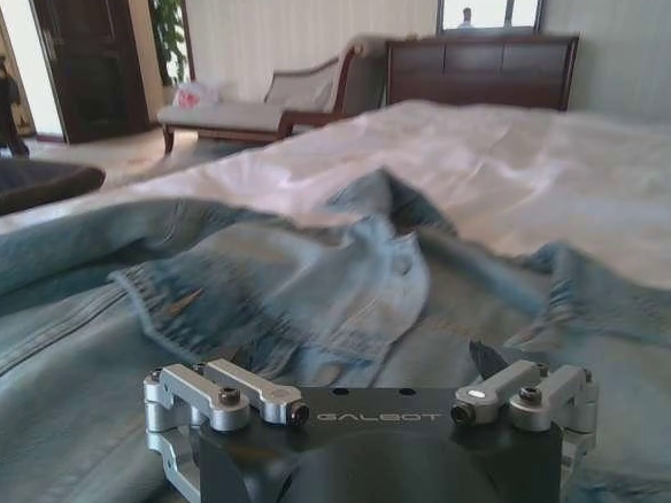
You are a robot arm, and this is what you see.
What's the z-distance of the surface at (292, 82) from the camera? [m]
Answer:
3.766 m
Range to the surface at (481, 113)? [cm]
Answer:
130.1 cm
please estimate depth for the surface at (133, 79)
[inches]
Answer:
181.5 in
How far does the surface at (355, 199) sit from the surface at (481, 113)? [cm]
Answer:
105.3 cm
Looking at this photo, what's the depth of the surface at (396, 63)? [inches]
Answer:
117.0 in
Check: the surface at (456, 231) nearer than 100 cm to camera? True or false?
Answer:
true
